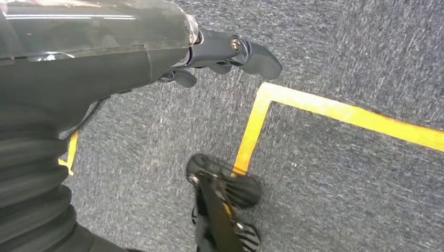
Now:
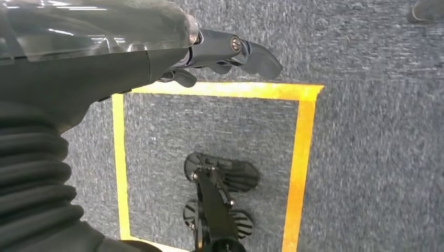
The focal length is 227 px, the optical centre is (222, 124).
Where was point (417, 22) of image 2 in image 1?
out of view
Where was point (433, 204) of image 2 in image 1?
out of view
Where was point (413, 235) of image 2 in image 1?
out of view
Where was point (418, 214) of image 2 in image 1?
out of view
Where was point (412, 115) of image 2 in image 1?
out of view
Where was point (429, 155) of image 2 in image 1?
out of view
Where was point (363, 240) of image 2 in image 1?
out of view
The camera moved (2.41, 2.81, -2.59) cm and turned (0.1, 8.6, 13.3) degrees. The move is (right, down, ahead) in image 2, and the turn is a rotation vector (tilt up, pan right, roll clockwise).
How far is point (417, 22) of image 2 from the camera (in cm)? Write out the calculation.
Same point in image 1: out of view, so can't triangulate
Depth by eye ≈ 31.6 cm
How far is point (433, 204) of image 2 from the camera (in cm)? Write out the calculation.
Same point in image 1: out of view, so can't triangulate
Depth by eye ≈ 33.5 cm
